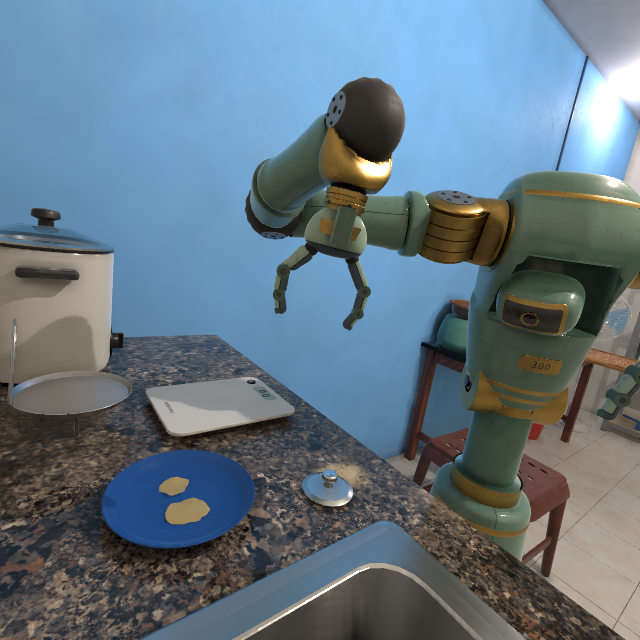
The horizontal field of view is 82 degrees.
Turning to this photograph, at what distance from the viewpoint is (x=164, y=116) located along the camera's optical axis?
3.597 ft

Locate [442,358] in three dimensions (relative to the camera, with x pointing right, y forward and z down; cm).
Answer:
(70.0, 210.8, 22.0)

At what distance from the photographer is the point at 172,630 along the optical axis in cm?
28.6

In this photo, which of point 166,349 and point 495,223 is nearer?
point 495,223

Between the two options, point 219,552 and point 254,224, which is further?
point 254,224

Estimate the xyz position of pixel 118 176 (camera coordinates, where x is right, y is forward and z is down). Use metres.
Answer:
(-0.582, 1.066, -0.415)

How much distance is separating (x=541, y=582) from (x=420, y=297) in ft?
5.72

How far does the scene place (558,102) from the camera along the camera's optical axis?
7.889 ft

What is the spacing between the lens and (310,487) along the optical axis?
47.3cm

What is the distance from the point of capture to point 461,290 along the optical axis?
228.5cm

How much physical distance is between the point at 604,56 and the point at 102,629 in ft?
11.72

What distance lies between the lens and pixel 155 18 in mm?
1024

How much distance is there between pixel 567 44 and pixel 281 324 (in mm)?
2541

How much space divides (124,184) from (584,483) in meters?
2.95

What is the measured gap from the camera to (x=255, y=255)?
1.39 m

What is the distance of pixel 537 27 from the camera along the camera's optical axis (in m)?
2.07

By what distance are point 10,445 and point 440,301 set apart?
2.05 metres

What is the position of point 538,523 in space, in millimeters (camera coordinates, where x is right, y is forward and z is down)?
(1121, 1893, 1044)

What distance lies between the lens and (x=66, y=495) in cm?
40.7

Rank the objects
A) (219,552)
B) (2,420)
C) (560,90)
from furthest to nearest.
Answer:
(560,90) > (2,420) > (219,552)

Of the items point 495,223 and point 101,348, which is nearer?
point 495,223

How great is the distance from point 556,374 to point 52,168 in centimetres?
124.0

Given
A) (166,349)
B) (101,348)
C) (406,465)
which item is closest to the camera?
(101,348)
